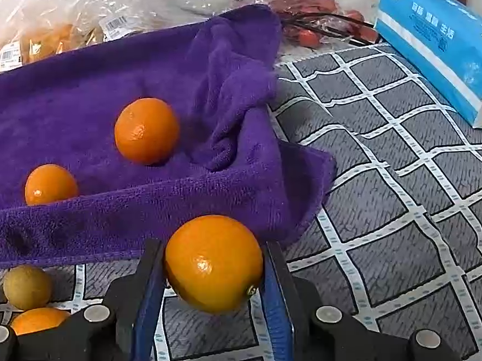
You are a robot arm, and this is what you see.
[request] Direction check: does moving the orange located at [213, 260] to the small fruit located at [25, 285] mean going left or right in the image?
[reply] Left.
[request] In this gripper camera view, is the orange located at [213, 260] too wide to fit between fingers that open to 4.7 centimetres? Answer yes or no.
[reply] No.
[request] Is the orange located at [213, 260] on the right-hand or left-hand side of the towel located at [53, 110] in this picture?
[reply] Right.
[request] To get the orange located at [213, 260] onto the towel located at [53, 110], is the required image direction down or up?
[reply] Up.
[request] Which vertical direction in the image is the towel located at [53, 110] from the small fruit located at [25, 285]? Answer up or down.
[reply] Up.
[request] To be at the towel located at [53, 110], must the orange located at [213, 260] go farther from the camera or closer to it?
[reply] Farther.
